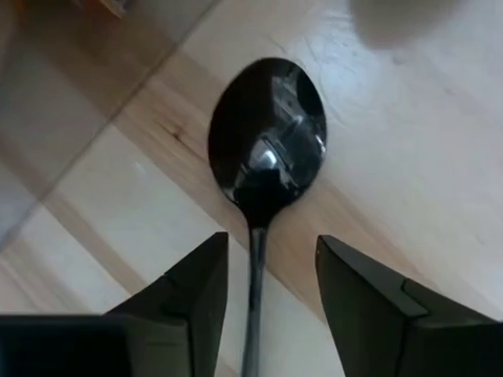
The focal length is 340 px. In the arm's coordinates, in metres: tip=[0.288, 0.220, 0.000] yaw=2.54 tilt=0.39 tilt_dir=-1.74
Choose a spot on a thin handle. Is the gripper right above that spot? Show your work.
Thin handle: pixel (255, 283)
Going straight down, the gripper lands at: (277, 243)
Error right in the image ≈ -0.008 m
Error up in the image ≈ -0.014 m
Image right, in the arm's axes = (cos(yaw), sin(yaw)) = (cos(2.54), sin(2.54)) = (-0.824, 0.566)
Image up, in the arm's axes = (-sin(yaw), cos(yaw)) = (-0.566, -0.824)
Move = error right · image right + error up · image up = -0.008 · (-0.824, 0.566) + (-0.014) · (-0.566, -0.824) = (0.015, 0.007) m
Target = tip + move = (0.288, 0.220) + (0.015, 0.007) = (0.303, 0.227) m
Distance to move = √(0.015² + 0.007²) = 0.017 m
Lined up (within 0.02 m)? 0.017 < 0.02, so yes
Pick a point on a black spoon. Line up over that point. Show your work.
Black spoon: pixel (267, 125)
Going straight down, the gripper lands at: (277, 243)
Error right in the image ≈ -0.004 m
Error up in the image ≈ 0.041 m
Image right, in the arm's axes = (cos(yaw), sin(yaw)) = (cos(2.54), sin(2.54)) = (-0.824, 0.566)
Image up, in the arm's axes = (-sin(yaw), cos(yaw)) = (-0.566, -0.824)
Move = error right · image right + error up · image up = -0.004 · (-0.824, 0.566) + 0.041 · (-0.566, -0.824) = (-0.020, -0.036) m
Target = tip + move = (0.288, 0.220) + (-0.020, -0.036) = (0.268, 0.184) m
Distance to move = √((-0.020)² + (-0.036)²) = 0.041 m
Lined up before the move (within 0.02 m)? 0.041 ≥ 0.02, so no
